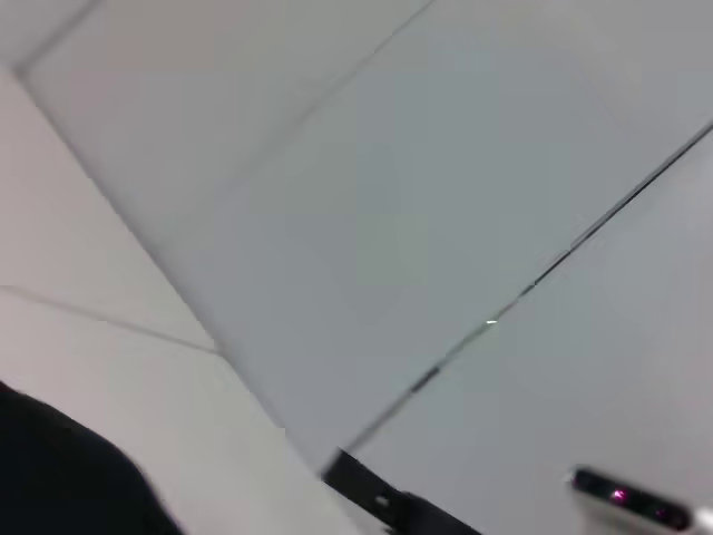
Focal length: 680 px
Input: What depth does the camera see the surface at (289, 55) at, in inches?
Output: The camera is 36.2 in from the surface at (289, 55).
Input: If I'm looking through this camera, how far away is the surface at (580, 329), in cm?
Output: 77.1 cm, roughly.
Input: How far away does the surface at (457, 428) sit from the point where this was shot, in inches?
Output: 30.7 in from the camera.
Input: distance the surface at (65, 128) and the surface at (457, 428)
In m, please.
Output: roughly 0.680 m
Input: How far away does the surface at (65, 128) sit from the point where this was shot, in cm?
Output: About 97.3 cm from the camera.
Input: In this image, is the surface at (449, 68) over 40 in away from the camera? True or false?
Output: false
